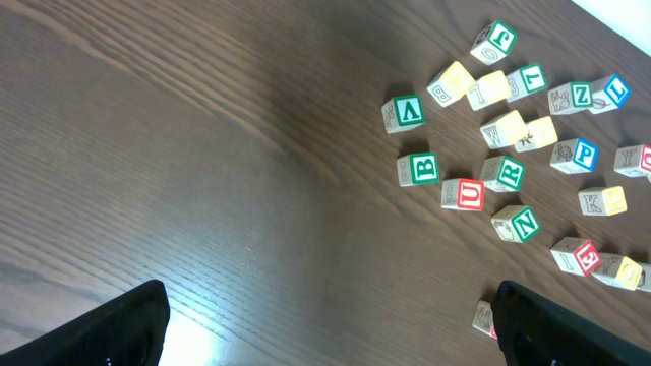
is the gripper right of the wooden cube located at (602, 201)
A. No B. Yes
A
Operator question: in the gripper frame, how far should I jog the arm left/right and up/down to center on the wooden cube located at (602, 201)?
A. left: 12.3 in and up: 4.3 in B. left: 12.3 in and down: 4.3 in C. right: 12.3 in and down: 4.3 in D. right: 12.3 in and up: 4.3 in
C
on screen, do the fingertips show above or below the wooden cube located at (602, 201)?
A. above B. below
B
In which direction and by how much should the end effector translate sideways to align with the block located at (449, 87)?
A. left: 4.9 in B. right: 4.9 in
B
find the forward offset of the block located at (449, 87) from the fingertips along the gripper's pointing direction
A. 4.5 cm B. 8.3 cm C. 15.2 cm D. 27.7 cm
D
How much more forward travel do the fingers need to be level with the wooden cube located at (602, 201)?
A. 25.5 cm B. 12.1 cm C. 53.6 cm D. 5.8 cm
A
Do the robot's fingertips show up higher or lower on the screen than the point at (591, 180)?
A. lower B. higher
A
